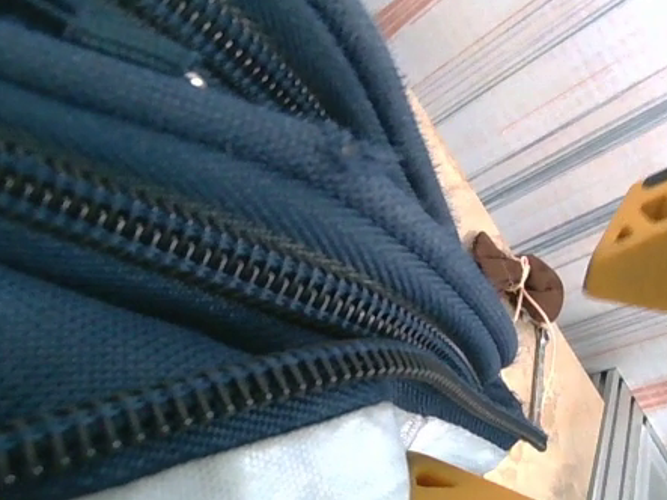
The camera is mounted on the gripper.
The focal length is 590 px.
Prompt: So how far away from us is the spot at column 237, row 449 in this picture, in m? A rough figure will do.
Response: 0.06 metres or so.

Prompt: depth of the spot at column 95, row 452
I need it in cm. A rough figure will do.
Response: Roughly 5 centimetres from the viewpoint.

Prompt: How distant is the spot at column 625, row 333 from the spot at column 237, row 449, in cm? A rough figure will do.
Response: About 69 centimetres.

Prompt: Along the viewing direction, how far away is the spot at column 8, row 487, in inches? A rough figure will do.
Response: The depth is 2 inches.

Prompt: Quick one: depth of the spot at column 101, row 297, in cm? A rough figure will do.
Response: 7 centimetres from the camera.

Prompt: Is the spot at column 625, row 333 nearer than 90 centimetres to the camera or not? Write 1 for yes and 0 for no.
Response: 1

